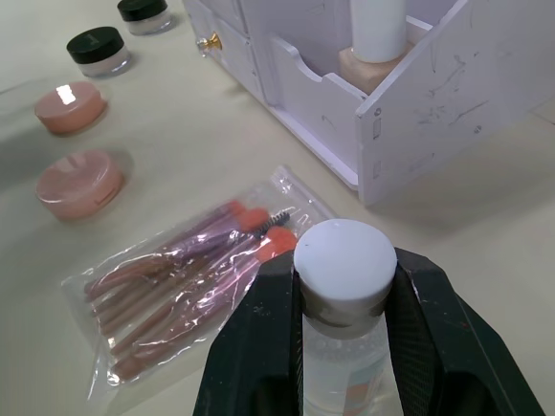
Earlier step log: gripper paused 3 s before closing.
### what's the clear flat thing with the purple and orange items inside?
It's a clear plastic bag holding a set of small brushes.

### Would you mind estimating how wide the item seen at (344, 260) is?
approx. 2.1 centimetres

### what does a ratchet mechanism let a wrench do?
Turn a fastener one way without repositioning

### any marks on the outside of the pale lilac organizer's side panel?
Yes, it has dark scuffs and scratch marks on it.

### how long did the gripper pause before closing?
It paused for 3 s.

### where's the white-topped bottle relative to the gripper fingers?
It's between the two black gripper fingers.

